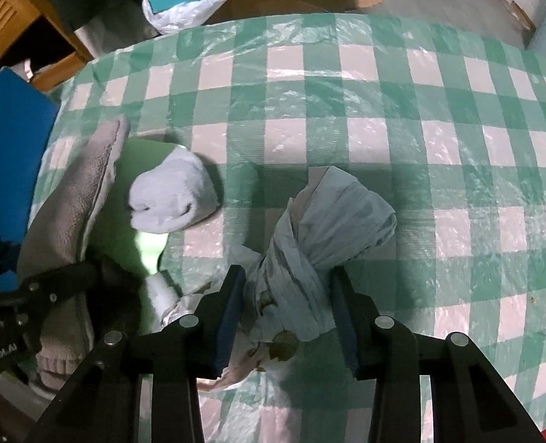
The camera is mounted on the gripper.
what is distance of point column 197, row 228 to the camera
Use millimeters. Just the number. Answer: 179
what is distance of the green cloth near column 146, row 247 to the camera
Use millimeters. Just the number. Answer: 179
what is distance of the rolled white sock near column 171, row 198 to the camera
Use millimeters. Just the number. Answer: 138
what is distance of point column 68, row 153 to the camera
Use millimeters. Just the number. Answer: 197
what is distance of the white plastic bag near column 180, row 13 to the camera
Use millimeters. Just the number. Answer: 299
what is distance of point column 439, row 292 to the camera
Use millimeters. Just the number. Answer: 143
